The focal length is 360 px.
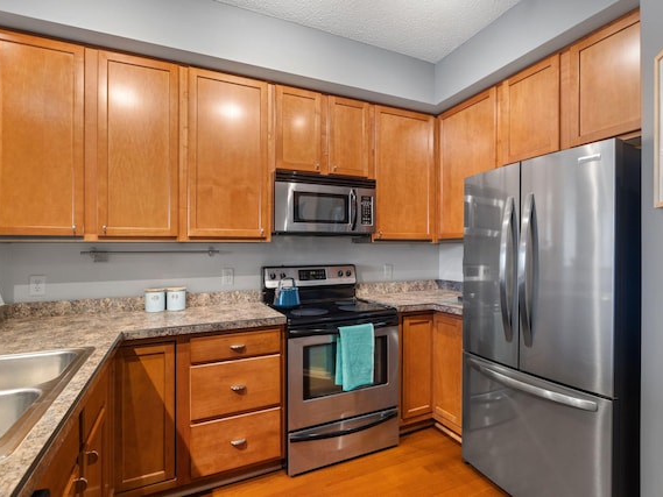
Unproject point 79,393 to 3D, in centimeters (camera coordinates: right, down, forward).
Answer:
(-71, 41, 101)

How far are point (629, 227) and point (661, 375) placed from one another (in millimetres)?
616

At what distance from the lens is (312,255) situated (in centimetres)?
279

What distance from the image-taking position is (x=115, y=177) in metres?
1.99

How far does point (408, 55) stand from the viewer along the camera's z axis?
267 cm

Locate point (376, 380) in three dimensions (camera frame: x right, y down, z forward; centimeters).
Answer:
(30, 86, 232)

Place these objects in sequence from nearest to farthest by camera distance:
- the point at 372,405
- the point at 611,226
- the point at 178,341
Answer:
the point at 611,226
the point at 178,341
the point at 372,405

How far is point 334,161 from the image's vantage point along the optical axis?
2.55 m

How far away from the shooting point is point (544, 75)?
2102 millimetres

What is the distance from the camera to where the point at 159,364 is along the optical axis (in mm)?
1805

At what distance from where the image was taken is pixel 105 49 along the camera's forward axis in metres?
1.97

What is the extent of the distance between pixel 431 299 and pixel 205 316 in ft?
5.29

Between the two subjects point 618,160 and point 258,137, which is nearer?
point 618,160

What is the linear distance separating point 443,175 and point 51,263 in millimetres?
2754

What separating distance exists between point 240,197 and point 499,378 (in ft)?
5.99

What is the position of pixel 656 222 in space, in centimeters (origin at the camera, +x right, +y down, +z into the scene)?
(105, -8, 116)

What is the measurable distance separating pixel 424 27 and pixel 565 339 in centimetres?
203

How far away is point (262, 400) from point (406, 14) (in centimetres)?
245

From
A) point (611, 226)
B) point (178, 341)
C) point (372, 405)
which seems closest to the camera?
point (611, 226)

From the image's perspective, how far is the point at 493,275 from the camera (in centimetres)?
193

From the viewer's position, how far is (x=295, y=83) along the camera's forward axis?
7.88ft

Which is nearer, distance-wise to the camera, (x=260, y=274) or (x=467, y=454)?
(x=467, y=454)
